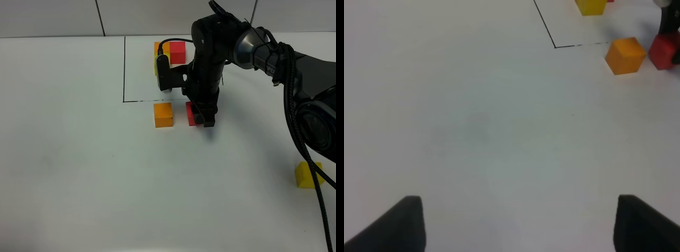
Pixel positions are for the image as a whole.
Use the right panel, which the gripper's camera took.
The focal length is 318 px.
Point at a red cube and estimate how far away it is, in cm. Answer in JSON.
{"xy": [662, 51], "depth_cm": 49.7}
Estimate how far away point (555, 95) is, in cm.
47.5
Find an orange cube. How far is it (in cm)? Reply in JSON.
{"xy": [626, 55], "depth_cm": 48.1}
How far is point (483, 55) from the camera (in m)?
0.519
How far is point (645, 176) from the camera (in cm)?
40.2
